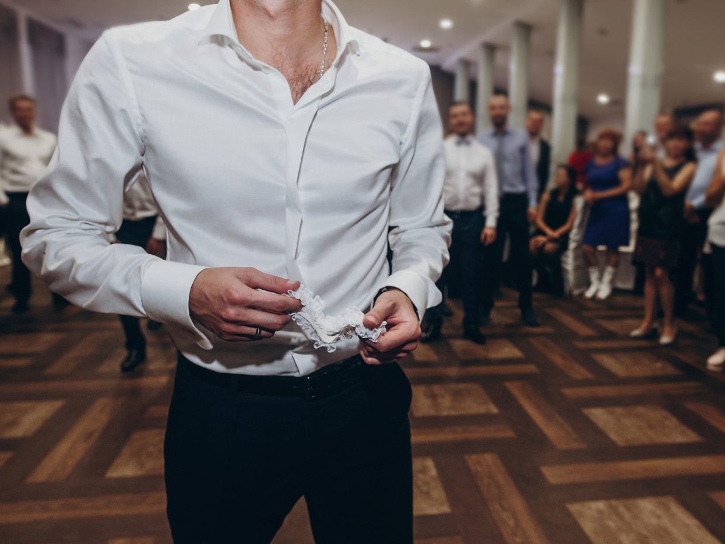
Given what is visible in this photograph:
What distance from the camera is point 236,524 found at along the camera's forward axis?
2.37 feet

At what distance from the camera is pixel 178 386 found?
0.75 m

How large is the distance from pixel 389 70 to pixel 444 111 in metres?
0.22

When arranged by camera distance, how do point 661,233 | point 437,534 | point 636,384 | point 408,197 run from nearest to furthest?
point 408,197, point 437,534, point 636,384, point 661,233

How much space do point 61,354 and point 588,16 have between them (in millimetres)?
7328

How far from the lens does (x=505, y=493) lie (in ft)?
5.90

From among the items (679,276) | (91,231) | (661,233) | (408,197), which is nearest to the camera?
(91,231)

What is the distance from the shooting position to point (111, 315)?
411cm

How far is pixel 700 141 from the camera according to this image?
3.78 metres

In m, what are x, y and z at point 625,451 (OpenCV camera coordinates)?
(0.98, 0.66, 2.08)

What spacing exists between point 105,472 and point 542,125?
4.52 meters

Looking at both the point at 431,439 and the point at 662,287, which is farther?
the point at 662,287

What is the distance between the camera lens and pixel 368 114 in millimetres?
732

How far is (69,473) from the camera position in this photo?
1934 mm

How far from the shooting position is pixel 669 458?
2.03 m

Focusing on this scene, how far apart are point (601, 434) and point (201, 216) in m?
2.03

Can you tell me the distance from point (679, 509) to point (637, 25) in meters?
5.01

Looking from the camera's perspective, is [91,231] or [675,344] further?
[675,344]

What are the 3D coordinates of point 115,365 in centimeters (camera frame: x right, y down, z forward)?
(-128, 49, 298)

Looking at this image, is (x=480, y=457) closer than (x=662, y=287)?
Yes

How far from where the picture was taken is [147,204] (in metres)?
2.53

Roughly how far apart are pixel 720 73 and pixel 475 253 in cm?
813

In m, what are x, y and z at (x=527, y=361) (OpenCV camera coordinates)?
(0.89, 0.48, 3.04)
